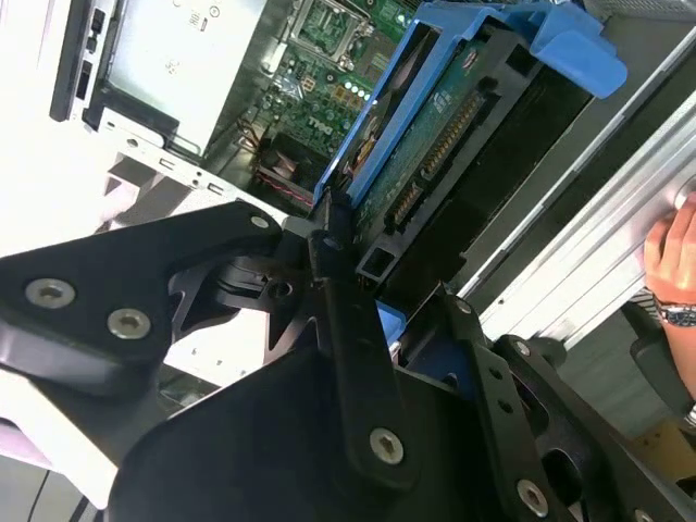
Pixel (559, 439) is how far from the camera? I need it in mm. It's roughly 96 millimetres from the lens.
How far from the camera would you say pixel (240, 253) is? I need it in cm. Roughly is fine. Pixel (240, 253) sits about 10 centimetres away.
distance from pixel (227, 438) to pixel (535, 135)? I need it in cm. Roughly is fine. Around 9 centimetres, point to point.
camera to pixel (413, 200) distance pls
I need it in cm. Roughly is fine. I'd say 11 centimetres.
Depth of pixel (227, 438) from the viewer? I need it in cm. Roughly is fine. Roughly 6 centimetres.
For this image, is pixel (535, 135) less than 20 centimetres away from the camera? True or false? true
